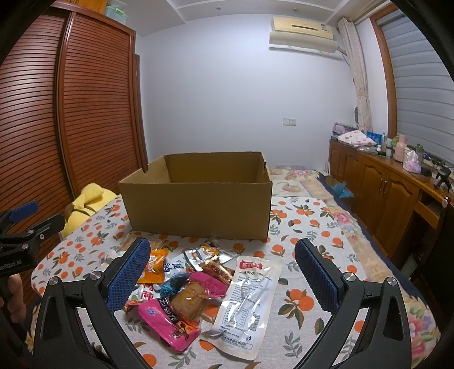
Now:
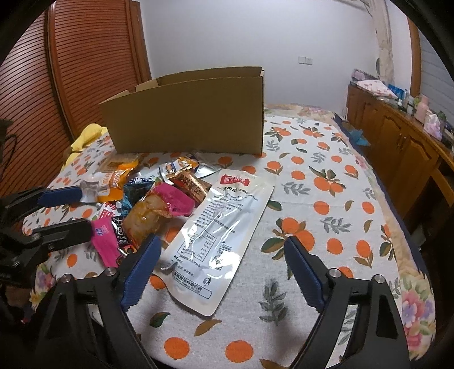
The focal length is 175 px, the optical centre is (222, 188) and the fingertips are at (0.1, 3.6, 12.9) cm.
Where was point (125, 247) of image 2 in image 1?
[177, 323]
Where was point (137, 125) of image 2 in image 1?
[158, 211]
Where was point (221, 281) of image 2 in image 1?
[257, 337]
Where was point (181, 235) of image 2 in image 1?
[221, 311]
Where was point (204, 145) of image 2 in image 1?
[219, 233]
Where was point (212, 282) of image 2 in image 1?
[252, 339]
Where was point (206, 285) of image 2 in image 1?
[249, 341]
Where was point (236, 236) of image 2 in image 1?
[261, 307]
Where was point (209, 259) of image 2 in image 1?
[246, 324]
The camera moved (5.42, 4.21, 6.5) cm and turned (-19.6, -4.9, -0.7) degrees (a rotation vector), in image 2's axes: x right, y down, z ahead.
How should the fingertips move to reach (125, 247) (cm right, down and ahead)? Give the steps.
In image 1: (177, 323)
Lens distortion: noticeable, but triangulation still works here
Corrected for the turn = (177, 323) rotated by (19.6, 4.9, 0.7) degrees = (198, 243)
Shift in x = 198 − 125 = 73 px
Pixels from centre = 198 − 222 = -24 px
Depth = (focal length × move right − pixels from centre × move ahead) ÷ shift = (175 × 5.42 − (-24) × 6.5) ÷ 73 = (948.5 − (-156)) ÷ 73 = 1104.5 ÷ 73 = 15.1 cm
Right of the camera ≈ -9.9 cm
Down from the camera ≈ 6.0 cm
Offset = (right, down, depth) − fingertips = (-9.9, 6.0, 15.1) − (0.1, 3.6, 12.9) = (-10.0, 2.4, 2.2) cm
Between the fingers? no
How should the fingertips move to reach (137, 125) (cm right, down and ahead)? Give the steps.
In image 1: (158, 211)
Lens distortion: too large to triangulate
Depth ≈ 27.4 cm
Right of the camera ≈ -15.4 cm
Down from the camera ≈ -11.4 cm
Offset = (right, down, depth) − fingertips = (-15.4, -11.4, 27.4) − (0.1, 3.6, 12.9) = (-15.5, -15.0, 14.5) cm
Between the fingers? no
